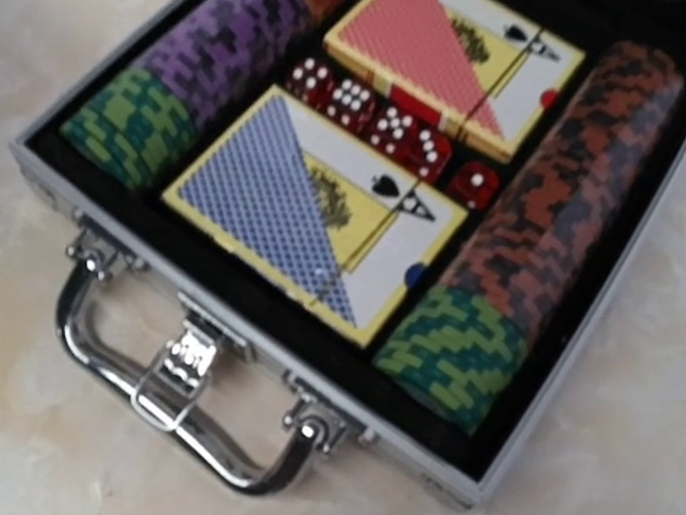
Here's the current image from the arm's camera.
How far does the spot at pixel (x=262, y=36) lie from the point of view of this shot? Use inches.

10.8 inches

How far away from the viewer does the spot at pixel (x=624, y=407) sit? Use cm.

26.3 centimetres

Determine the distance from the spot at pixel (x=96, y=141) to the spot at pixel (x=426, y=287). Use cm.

12.3 centimetres

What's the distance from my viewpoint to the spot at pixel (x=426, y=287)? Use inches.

9.9 inches

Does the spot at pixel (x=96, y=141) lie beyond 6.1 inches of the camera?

yes

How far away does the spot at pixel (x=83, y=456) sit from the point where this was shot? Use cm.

24.0 centimetres

